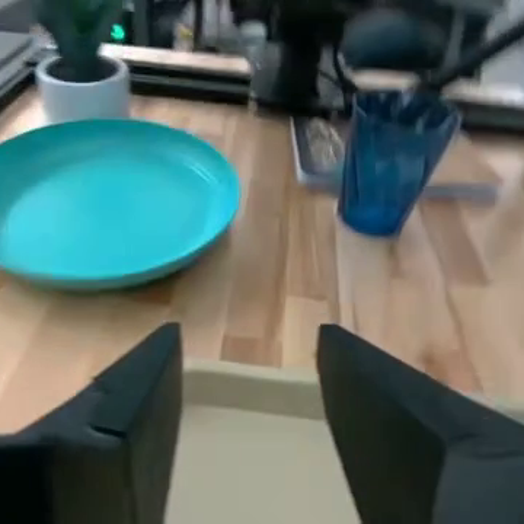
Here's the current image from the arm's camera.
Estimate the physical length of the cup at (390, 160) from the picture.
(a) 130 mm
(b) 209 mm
(a)
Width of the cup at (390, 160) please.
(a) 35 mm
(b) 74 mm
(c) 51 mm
(b)
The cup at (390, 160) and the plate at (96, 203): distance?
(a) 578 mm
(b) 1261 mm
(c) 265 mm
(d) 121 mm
(c)
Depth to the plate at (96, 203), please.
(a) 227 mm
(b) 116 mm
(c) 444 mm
(c)
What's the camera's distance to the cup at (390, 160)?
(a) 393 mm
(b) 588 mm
(a)
